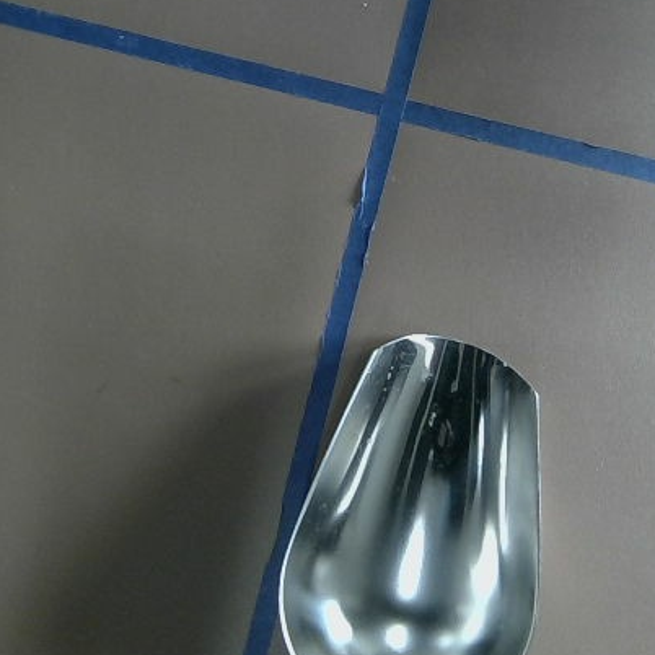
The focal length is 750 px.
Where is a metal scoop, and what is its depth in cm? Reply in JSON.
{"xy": [416, 535], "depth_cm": 30.0}
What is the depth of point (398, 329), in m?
0.325
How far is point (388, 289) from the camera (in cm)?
32.5
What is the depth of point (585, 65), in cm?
32.9
